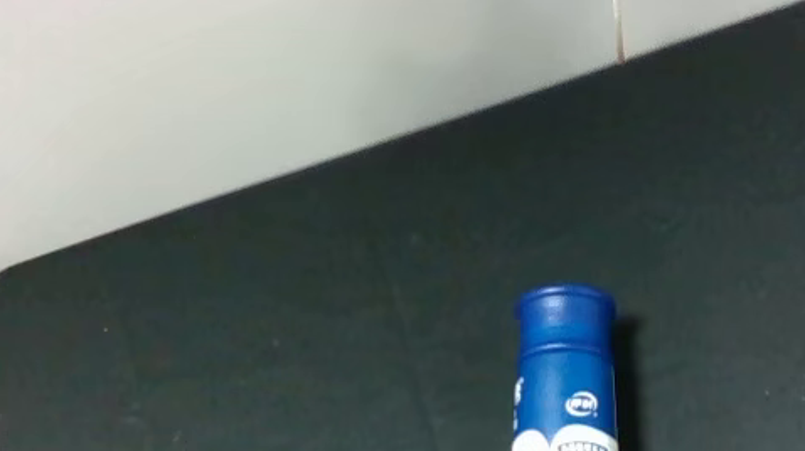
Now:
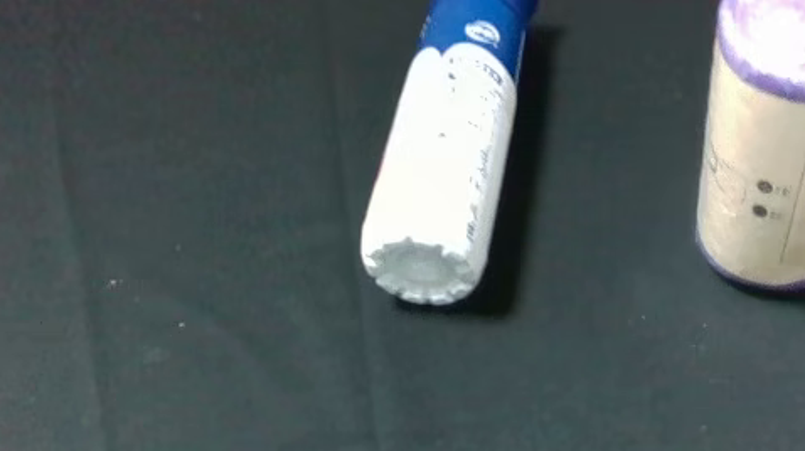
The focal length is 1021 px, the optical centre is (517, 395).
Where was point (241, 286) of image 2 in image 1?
out of view
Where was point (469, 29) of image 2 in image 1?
[569, 405]
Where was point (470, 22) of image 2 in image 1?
[569, 396]
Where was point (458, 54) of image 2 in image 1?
[565, 440]
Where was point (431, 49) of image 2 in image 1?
[536, 433]
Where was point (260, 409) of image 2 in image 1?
out of view
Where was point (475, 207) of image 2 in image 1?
out of view
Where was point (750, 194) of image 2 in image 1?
out of view
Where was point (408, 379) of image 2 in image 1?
out of view
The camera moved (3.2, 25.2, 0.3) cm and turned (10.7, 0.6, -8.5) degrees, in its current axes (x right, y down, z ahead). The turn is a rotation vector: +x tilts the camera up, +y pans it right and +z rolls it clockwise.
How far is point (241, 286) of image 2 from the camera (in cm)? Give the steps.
Match in image 1: out of view, so can't triangulate
Depth by eye ~ 44.9 cm
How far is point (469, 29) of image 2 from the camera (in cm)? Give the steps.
Match in image 1: (569, 405)
Lens distortion: small
Without the rotation = (569, 405) rotated by (-10.7, -0.6, 8.5) degrees = (543, 605)
Shift in y = 605 - 29 = 576 px
Pixels from centre = 605 - 395 = 210 px
Depth = (focal length * move down - pixels from centre * move ahead) / shift = (1021 * 25.2 - 210 * 0.3) / 576 = (25729.2 - 63) / 576 = 25666.2 / 576 = 44.6 cm
